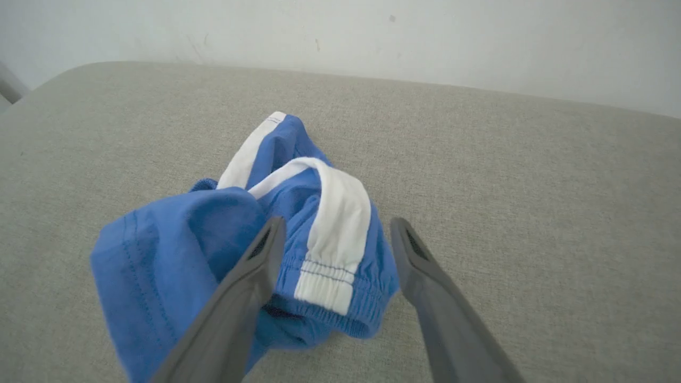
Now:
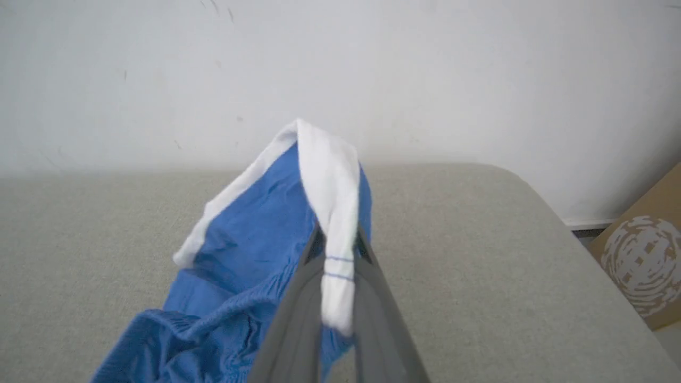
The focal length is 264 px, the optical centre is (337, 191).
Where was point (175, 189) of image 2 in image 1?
[321, 80]
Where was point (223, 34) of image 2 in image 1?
out of view
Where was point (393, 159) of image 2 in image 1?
[555, 95]
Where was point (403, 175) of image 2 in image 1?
[585, 108]
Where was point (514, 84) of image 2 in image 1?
out of view
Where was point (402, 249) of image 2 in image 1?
[595, 185]
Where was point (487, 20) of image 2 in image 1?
out of view
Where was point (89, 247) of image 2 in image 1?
[247, 116]
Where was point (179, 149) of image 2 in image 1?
[316, 47]
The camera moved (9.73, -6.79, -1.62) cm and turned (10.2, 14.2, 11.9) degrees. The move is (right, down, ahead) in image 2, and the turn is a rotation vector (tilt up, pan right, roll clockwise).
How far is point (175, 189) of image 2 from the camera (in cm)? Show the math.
Match in image 1: (321, 80)
Lens distortion: small
Corrected for the turn = (321, 80) rotated by (-10.2, -14.2, -11.9) degrees = (238, 140)
Parallax in x = 238 − 175 = 63 px
Pixels from centre = 238 − 337 = -99 px
Depth = (focal length × move right − pixels from centre × move ahead) / parallax = (264 × 9.73 − (-99) × (-1.62)) / 63 = (2568.72 − 160.38) / 63 = 2408.34 / 63 = 38.2 cm
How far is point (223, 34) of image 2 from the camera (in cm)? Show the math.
Match in image 1: out of view, so can't triangulate
Depth ≈ 35.5 cm
